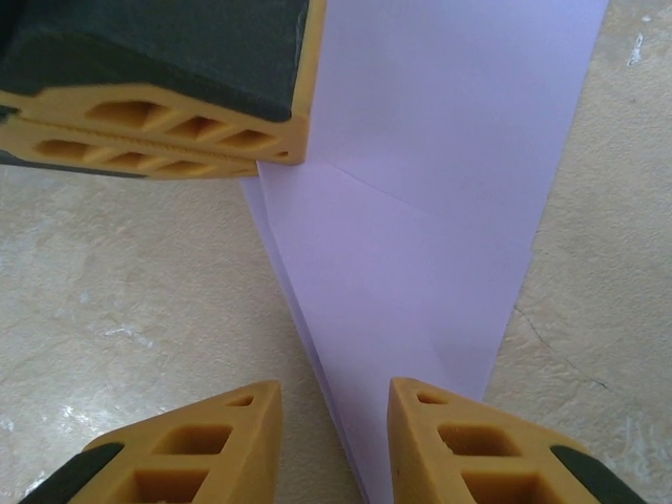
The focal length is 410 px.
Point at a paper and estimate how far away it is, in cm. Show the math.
Position in the image: (397, 236)
Endpoints: (250, 179), (528, 263)
Size in the image = √((528 − 250)² + (263 − 179)²) = 290 px
Physical size ≈ 8.5 cm
Distance = focal length × physical size / size in the image = 410 × 8.5 / 290 = 12.0 cm
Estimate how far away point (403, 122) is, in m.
0.127
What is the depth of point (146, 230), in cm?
12.0
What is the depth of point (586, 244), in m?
0.121
